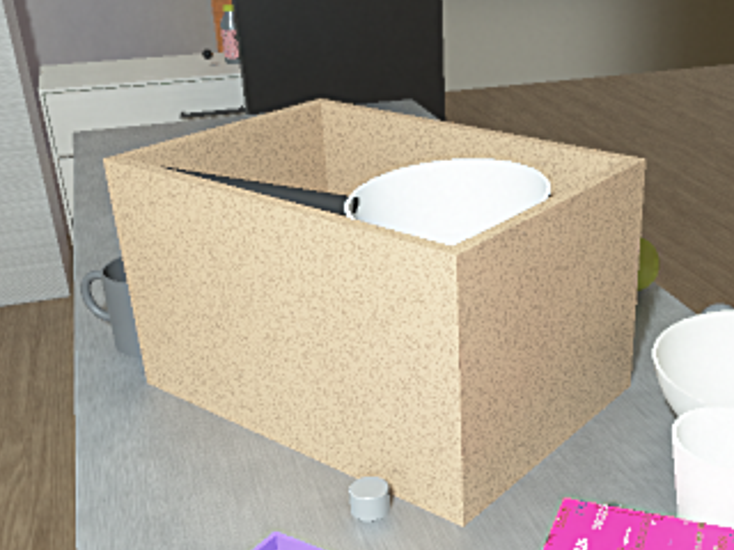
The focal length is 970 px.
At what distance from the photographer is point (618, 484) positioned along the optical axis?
2.453 ft

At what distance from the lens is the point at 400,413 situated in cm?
72.1

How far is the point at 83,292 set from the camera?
1.05 m

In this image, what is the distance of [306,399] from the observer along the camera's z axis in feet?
2.61

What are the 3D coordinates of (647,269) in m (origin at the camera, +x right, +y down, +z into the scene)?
(0.309, -0.007, 1.045)

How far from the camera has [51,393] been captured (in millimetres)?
2613

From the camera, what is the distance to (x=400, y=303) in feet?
2.23

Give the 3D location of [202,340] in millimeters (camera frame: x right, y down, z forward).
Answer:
(-140, 58, 867)

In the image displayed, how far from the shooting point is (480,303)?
663 mm

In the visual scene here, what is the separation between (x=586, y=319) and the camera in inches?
31.00

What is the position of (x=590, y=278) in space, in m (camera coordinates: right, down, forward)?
(0.182, 0.003, 0.777)

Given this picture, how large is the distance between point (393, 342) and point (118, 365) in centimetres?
39.9

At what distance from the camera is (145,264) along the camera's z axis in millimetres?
886
